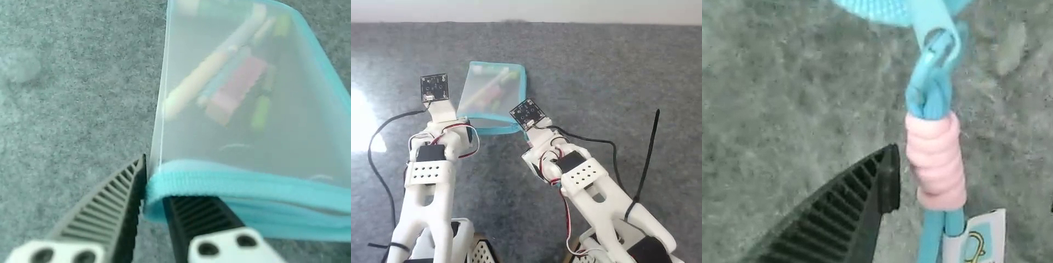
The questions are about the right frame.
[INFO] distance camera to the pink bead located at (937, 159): 118 millimeters
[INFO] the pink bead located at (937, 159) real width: 15 millimeters
